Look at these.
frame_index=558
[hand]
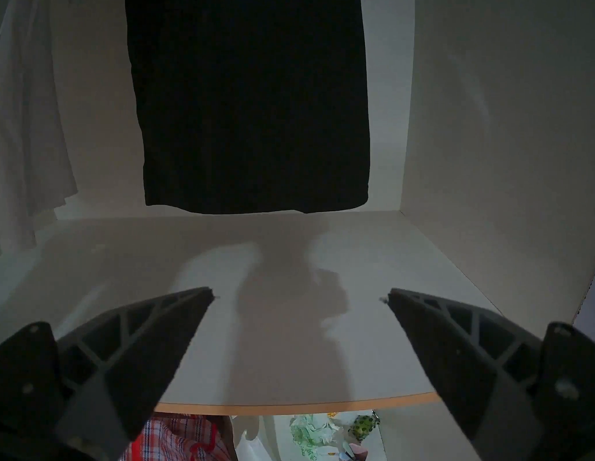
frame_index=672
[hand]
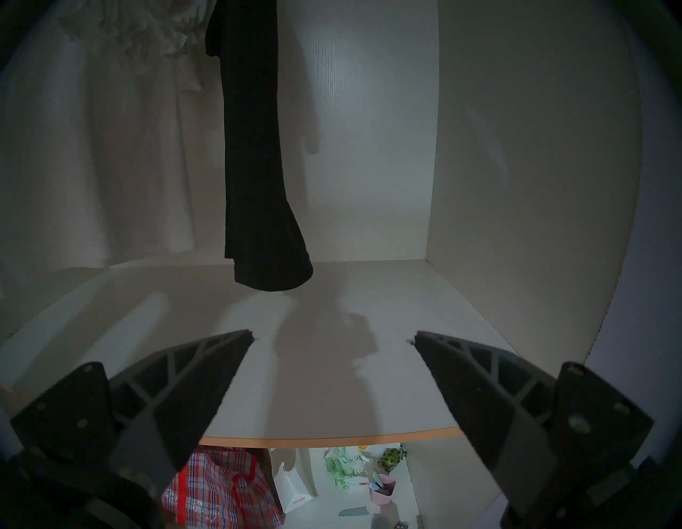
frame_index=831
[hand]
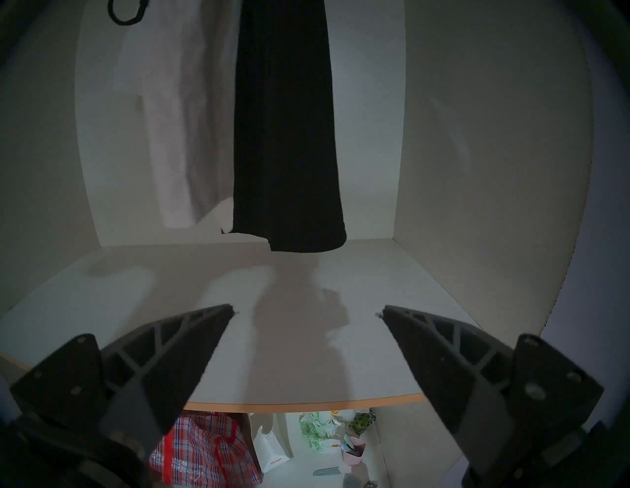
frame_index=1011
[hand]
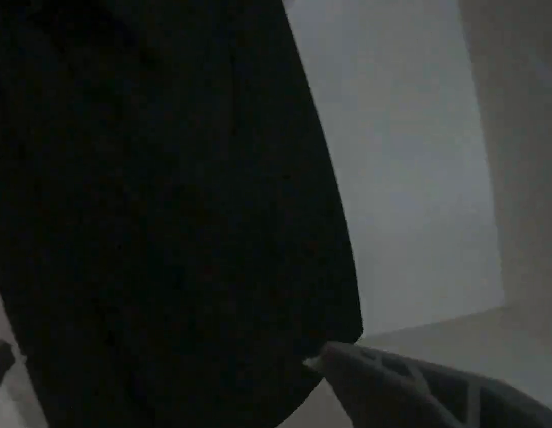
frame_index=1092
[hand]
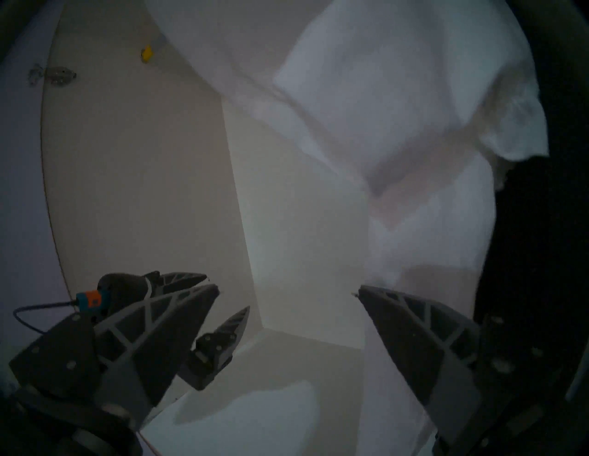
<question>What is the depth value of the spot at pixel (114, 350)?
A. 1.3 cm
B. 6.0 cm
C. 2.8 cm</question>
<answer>B.</answer>
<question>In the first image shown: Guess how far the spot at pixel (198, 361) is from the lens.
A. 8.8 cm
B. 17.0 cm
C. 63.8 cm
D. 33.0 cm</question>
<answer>D.</answer>
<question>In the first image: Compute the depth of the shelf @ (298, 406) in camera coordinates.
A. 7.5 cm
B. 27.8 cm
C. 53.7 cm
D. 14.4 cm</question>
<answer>B.</answer>
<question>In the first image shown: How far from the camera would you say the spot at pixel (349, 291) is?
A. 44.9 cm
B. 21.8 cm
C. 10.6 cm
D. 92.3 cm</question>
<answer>A.</answer>
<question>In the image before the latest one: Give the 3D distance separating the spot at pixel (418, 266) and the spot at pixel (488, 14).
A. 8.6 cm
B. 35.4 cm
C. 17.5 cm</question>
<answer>B.</answer>
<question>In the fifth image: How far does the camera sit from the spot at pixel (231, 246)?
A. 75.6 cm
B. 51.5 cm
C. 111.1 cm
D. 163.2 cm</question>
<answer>A.</answer>
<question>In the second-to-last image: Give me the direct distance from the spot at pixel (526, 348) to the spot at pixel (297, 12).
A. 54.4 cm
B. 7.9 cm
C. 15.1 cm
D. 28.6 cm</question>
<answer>A.</answer>
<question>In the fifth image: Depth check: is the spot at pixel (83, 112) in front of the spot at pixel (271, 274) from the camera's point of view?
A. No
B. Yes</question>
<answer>B.</answer>
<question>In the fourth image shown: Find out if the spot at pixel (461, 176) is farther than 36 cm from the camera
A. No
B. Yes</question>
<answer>B.</answer>
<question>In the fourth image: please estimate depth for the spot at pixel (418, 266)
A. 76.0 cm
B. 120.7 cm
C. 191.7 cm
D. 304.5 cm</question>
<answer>A.</answer>
